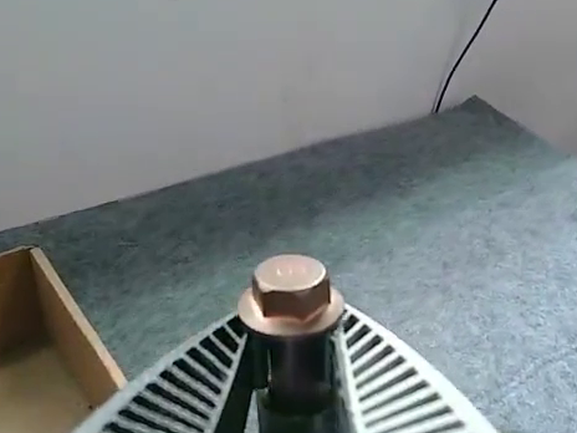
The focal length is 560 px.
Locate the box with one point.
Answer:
[61, 317]

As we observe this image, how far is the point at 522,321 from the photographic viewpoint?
0.39 metres

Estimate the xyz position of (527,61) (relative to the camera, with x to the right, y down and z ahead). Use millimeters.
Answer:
(293, -189, 695)

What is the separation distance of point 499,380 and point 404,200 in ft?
0.62

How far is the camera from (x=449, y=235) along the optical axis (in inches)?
18.21

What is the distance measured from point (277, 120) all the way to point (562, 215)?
0.888 feet

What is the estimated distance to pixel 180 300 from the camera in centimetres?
36.0

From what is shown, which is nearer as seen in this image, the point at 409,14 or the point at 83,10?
the point at 83,10

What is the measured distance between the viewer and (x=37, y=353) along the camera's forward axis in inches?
12.19

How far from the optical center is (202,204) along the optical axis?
0.45m

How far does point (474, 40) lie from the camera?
24.18 inches

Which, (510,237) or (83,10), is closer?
(83,10)

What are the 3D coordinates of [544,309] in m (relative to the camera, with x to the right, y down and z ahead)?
(0.184, 0.067, 0.408)

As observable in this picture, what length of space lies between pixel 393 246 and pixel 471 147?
207 mm

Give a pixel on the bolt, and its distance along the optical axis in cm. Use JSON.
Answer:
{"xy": [290, 293], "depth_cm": 10.5}

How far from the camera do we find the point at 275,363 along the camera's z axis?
111 mm

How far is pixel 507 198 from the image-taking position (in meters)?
0.52

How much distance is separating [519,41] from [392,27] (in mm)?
210

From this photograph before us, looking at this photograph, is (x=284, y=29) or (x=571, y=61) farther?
(x=571, y=61)
